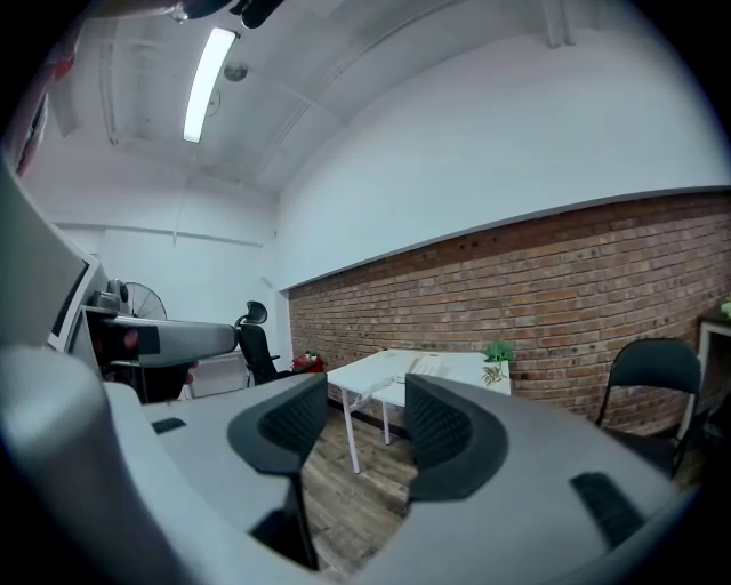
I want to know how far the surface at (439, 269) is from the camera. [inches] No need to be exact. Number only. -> 40
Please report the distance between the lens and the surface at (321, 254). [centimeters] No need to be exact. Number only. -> 159
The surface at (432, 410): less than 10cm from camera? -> Yes
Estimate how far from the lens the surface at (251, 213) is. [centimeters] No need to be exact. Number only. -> 221
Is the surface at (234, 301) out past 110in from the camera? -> No
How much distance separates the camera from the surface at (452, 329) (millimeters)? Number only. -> 934
